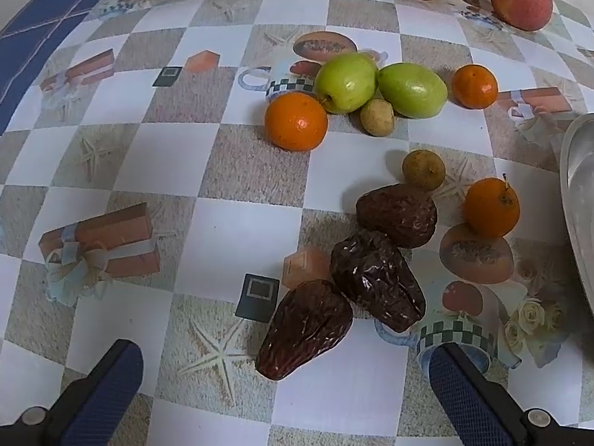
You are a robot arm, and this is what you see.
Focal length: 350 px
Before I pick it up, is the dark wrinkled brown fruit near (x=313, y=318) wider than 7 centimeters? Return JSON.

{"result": false}

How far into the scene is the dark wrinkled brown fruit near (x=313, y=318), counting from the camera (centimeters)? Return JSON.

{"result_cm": 15.3}

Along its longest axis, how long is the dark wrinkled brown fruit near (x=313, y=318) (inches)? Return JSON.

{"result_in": 2.0}

